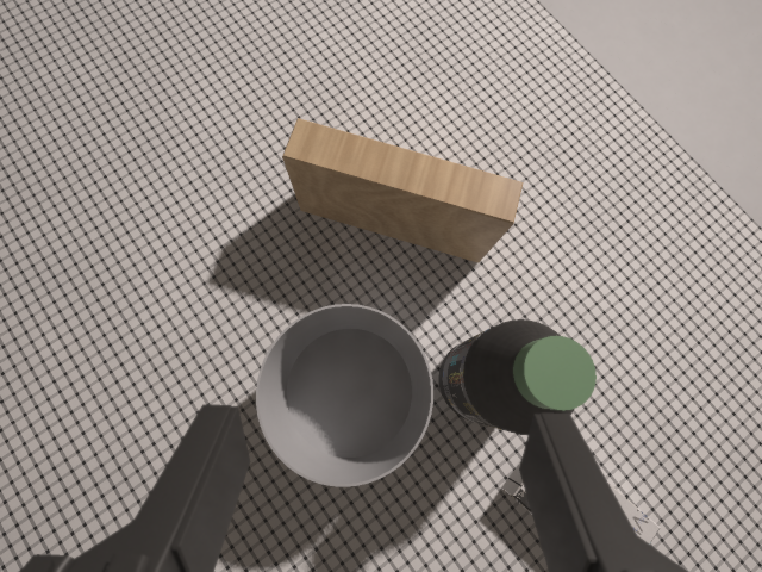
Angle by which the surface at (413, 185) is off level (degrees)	0 deg
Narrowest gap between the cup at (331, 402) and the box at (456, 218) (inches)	2.7 inches
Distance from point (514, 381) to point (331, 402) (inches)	5.6 inches
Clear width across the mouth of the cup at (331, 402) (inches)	3.6 inches
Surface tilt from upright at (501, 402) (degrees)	31 deg
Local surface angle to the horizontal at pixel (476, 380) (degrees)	60 deg
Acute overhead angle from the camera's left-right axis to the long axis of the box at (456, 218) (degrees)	16 deg
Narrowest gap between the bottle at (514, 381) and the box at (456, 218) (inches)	2.2 inches
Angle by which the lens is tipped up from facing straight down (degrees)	14 deg
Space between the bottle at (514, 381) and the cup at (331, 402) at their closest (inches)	0.6 inches
